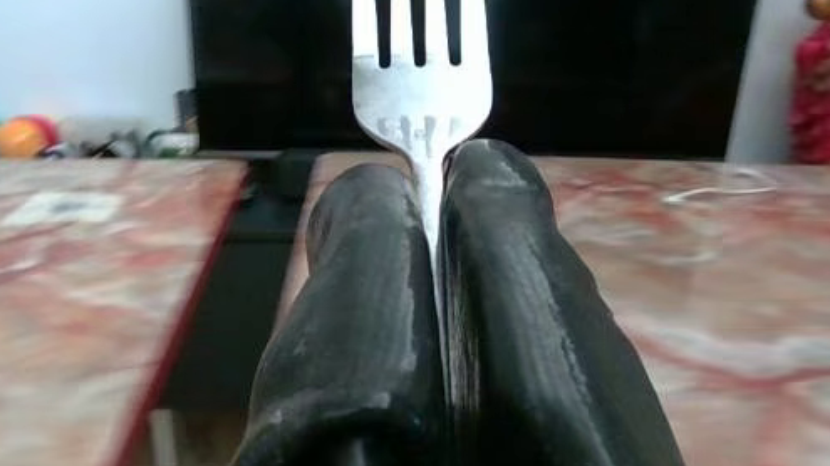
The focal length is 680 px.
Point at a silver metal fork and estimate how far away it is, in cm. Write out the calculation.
Location: (418, 109)
Endpoints: (352, 88), (492, 88)
Apparent size = 492 - 352 = 140 px
Real size ≈ 2.3 cm
Distance = focal length × real size / apparent size = 680 × 2.3 / 140 = 11.2 cm
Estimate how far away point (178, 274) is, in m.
0.549
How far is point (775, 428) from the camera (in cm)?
36.6
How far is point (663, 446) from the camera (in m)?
0.072
